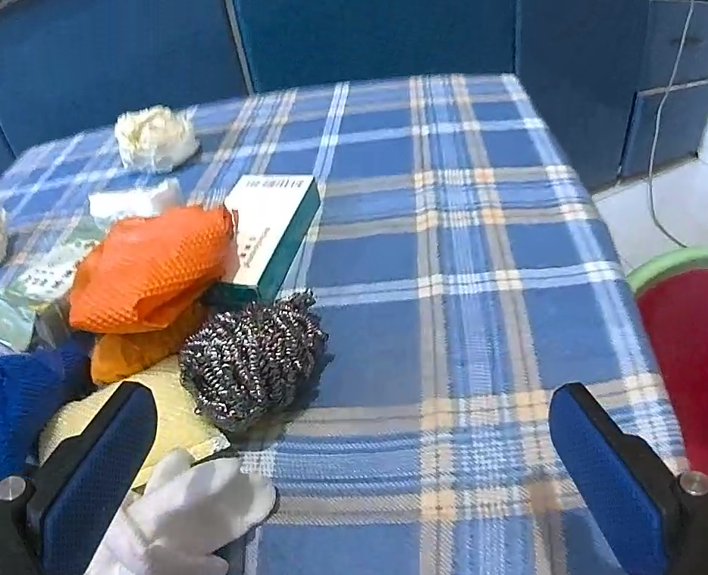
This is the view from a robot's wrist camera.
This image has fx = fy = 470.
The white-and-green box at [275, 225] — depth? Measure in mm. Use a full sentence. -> The distance between the lens and the white-and-green box at [275, 225] is 240 mm.
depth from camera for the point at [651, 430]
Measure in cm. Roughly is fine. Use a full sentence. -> The estimated depth of the point at [651, 430] from the camera is 15 cm.
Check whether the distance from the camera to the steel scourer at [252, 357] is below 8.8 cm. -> No.
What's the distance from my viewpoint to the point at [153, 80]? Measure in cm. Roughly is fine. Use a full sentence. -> The camera sees the point at [153, 80] at a depth of 55 cm.
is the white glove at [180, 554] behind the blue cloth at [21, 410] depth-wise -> No.
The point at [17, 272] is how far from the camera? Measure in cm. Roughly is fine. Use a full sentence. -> The point at [17, 272] appears at a camera distance of 28 cm.
